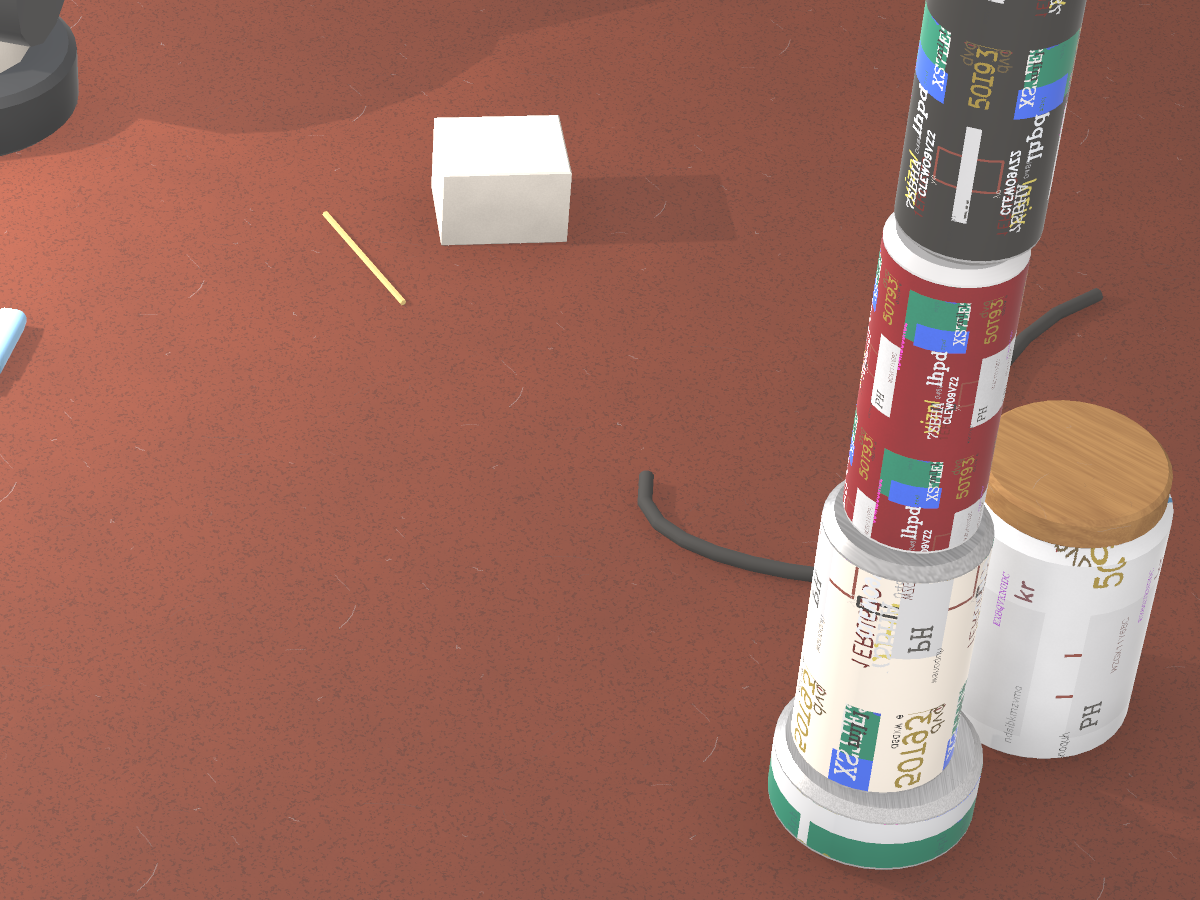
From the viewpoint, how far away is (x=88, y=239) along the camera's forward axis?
64.11 inches

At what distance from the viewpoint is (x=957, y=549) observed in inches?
49.53

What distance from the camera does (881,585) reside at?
4.110ft

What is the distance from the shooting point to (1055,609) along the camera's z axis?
133.6 cm

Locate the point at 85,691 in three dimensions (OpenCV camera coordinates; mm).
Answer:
(-214, 101, 1391)

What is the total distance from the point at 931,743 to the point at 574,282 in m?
0.399

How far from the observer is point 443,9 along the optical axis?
1806 millimetres

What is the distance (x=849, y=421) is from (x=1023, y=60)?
465 millimetres

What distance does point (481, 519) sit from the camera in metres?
1.490

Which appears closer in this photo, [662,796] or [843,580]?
[843,580]

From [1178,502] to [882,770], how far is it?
286mm

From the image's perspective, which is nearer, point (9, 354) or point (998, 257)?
point (998, 257)

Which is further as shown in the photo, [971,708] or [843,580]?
[971,708]

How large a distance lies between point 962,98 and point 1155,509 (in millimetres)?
263

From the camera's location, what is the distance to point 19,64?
167.8 cm

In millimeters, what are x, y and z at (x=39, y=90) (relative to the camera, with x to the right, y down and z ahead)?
(-280, -179, 1666)

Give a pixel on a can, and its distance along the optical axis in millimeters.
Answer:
(930, 395), 1200 millimeters

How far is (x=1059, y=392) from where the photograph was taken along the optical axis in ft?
5.209
